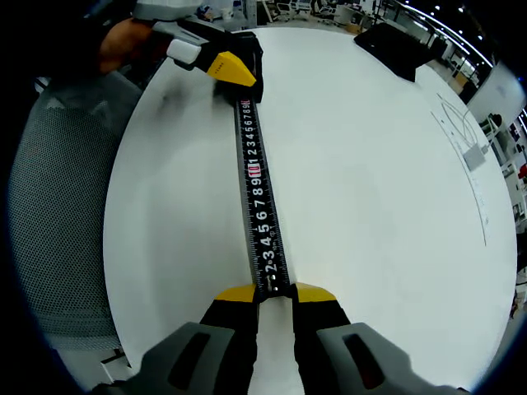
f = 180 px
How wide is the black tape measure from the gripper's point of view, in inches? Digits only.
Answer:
0.9
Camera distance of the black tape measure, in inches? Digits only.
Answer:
4.9
